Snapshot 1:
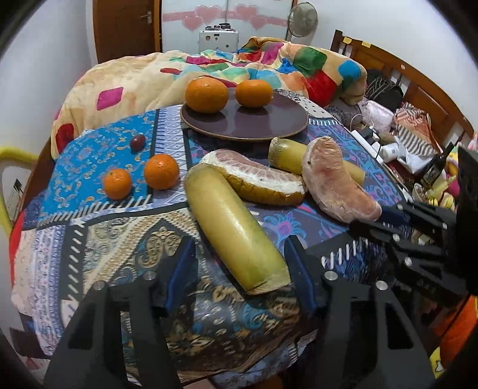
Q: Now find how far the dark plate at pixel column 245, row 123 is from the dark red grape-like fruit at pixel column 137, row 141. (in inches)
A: 6.1
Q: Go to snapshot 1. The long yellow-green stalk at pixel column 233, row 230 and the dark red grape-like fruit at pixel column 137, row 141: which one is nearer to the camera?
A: long yellow-green stalk
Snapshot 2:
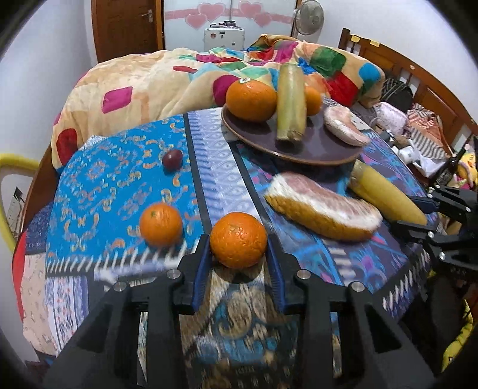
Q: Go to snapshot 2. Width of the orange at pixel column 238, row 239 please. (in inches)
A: 1.4
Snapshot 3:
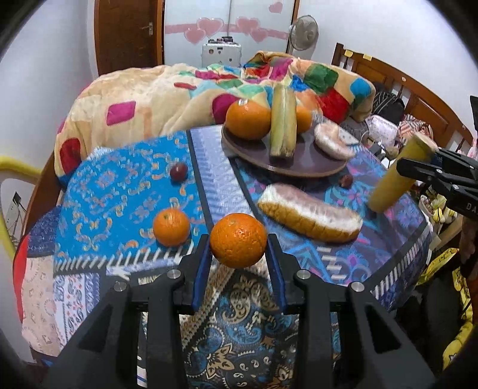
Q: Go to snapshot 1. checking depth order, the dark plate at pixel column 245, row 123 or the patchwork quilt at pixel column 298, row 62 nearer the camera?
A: dark plate
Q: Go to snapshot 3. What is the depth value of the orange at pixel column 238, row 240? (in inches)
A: 4.0
